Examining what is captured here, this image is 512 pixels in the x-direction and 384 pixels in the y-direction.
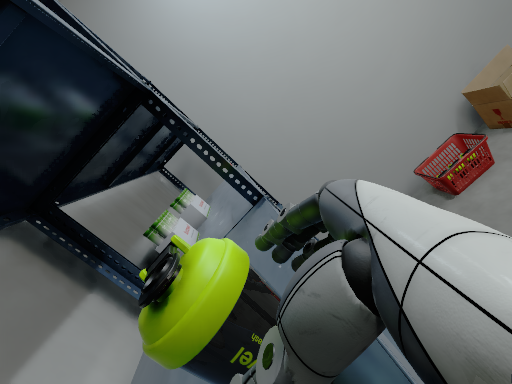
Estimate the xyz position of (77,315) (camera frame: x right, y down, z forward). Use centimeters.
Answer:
(-39.0, 27.0, 56.6)

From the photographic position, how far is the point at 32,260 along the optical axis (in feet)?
1.937

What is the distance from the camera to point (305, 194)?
83.38 inches

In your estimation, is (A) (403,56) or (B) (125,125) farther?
(A) (403,56)

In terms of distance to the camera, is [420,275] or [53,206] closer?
[420,275]

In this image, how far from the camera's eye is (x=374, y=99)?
205.3 centimetres

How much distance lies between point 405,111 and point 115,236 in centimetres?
223.3

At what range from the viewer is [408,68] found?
6.704 feet

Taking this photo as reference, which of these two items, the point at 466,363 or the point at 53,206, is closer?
the point at 466,363

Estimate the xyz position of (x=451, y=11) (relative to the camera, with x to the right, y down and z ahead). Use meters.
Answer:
(1.516, -1.400, 2.008)

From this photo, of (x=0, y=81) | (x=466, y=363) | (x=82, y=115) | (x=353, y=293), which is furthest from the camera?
(x=82, y=115)

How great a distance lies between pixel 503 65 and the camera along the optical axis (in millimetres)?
2015

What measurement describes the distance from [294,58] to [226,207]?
146.4cm

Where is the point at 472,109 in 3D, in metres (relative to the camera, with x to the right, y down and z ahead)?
(1.813, -0.691, 2.168)

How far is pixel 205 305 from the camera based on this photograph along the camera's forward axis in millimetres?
151

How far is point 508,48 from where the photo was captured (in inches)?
78.87

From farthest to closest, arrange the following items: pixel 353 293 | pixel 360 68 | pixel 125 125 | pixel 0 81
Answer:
pixel 360 68
pixel 125 125
pixel 0 81
pixel 353 293

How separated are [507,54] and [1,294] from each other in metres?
3.128

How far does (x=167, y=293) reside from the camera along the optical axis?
0.517 ft

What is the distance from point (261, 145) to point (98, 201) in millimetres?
1261

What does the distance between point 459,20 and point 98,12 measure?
266.4cm

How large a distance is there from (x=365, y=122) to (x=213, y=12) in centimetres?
139.1

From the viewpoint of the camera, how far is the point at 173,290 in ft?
0.519
